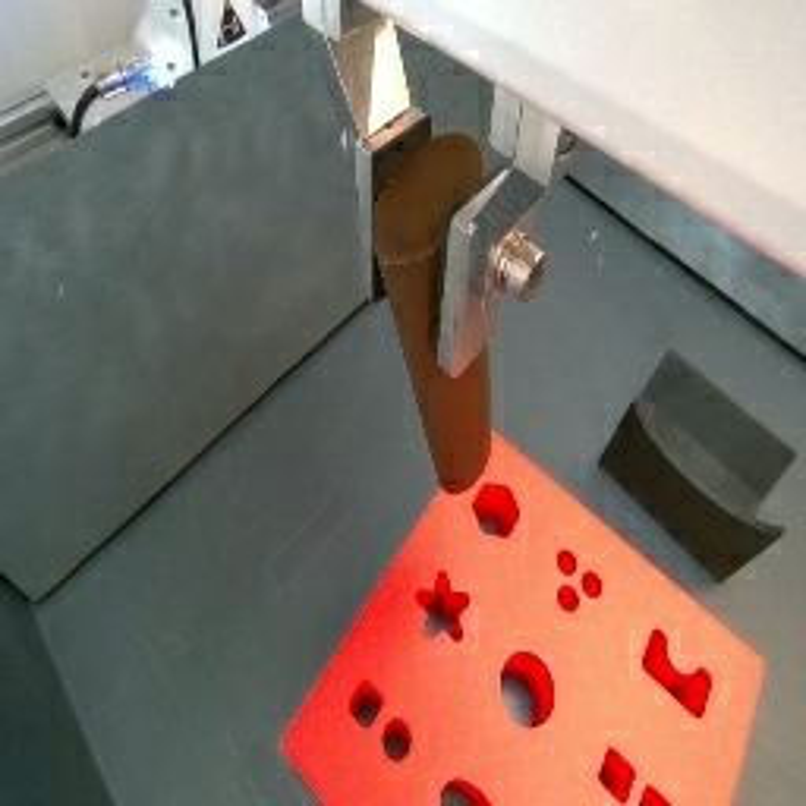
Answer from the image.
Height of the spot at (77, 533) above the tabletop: 0.018 m.
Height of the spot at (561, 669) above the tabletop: 0.049 m.
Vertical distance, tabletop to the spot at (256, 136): 0.119 m.
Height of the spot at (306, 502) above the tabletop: 0.000 m.
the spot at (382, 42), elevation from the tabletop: 0.319 m.
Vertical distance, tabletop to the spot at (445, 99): 0.082 m.
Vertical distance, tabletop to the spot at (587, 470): 0.000 m.
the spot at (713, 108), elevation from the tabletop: 0.350 m.
